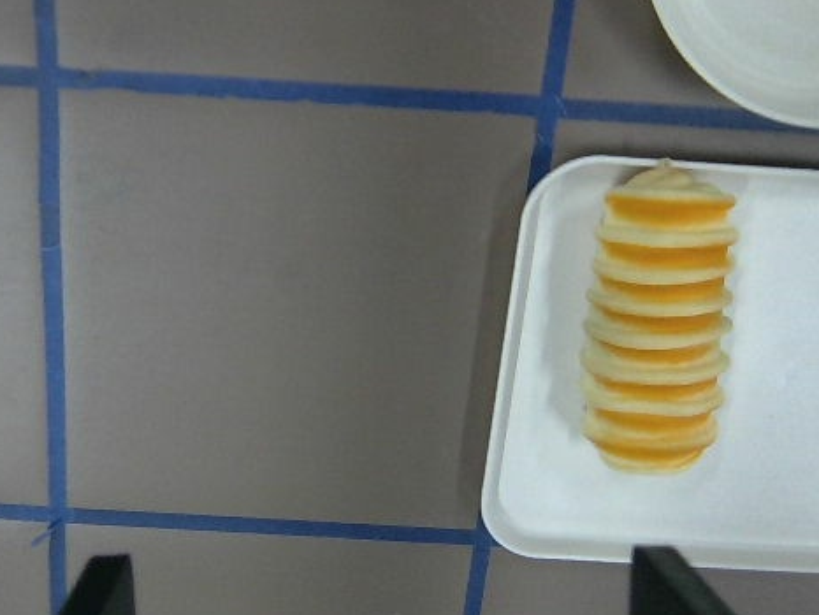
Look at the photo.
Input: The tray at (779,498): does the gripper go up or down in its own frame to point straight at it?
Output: down
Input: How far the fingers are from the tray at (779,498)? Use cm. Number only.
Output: 37.9
